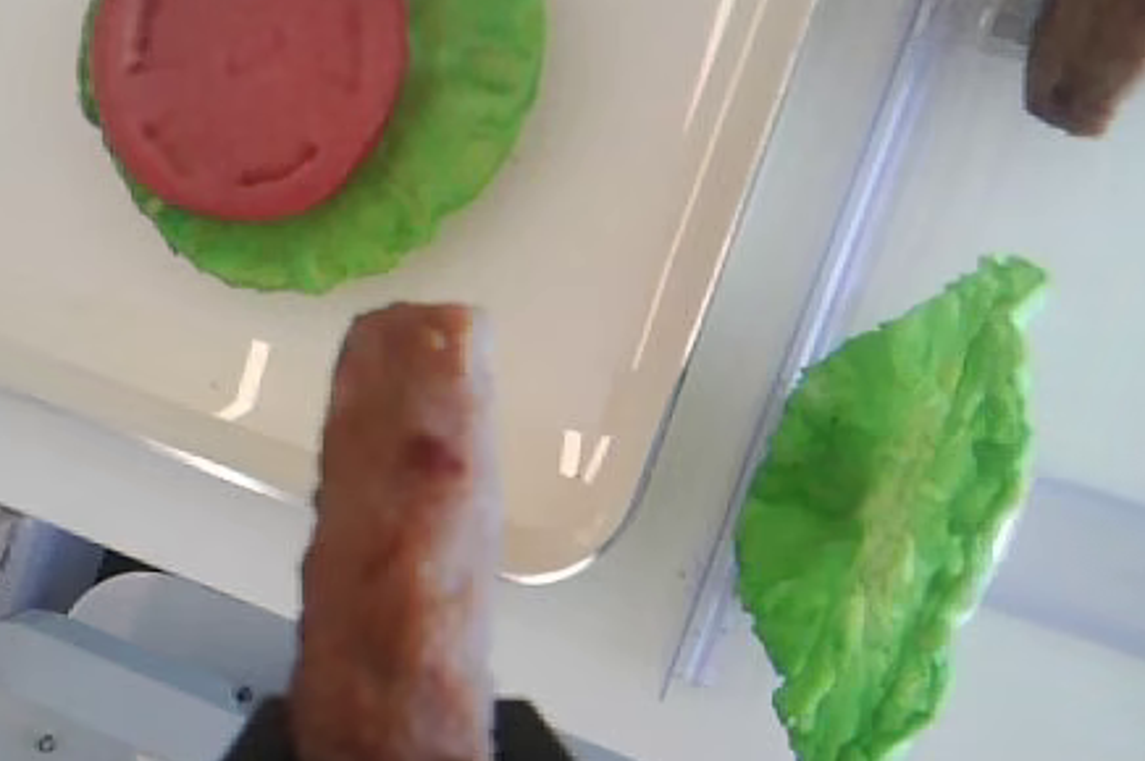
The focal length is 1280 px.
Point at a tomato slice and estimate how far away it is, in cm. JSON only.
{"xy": [250, 51], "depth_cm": 31.6}
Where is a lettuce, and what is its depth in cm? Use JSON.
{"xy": [888, 489], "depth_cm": 28.1}
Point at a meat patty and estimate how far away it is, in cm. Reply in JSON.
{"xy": [392, 694], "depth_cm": 9.8}
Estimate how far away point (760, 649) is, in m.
0.326
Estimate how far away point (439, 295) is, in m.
0.337
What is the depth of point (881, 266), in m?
0.311
